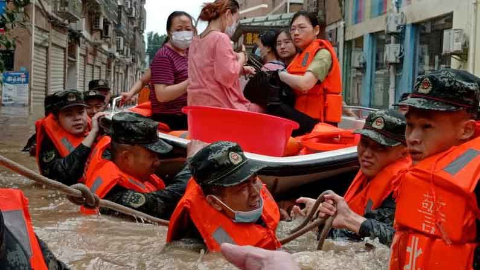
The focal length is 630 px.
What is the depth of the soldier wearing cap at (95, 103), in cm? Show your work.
Edge pixels: (91, 89), (91, 117)
Physical size ≈ 32.5 cm
Apparent size = 117 − 89 = 28 px
Depth = focal length × physical size ÷ apparent size = 630 × 32.5 ÷ 28 = 731.2 cm
